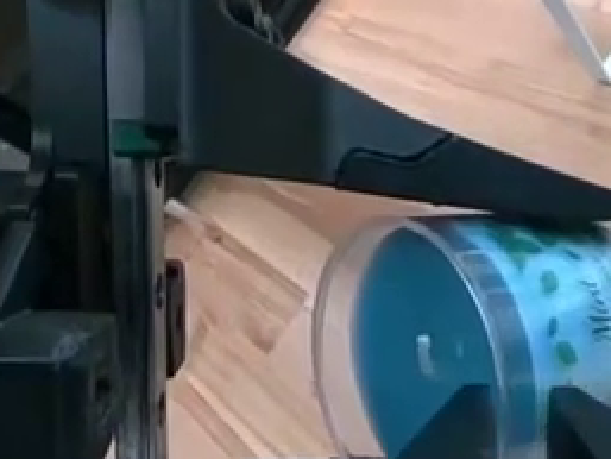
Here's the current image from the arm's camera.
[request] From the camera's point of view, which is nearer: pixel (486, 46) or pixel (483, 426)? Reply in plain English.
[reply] The nearer to the camera, of pixel (486, 46) and pixel (483, 426), is pixel (483, 426).
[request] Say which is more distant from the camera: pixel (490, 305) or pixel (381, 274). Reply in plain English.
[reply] Of pixel (490, 305) and pixel (381, 274), the one with the larger depth is pixel (381, 274).
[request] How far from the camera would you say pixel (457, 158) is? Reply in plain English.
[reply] The camera is separated from pixel (457, 158) by 0.114 m.
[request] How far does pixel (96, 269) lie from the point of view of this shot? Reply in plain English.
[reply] From the lens, pixel (96, 269) is about 0.120 m away.
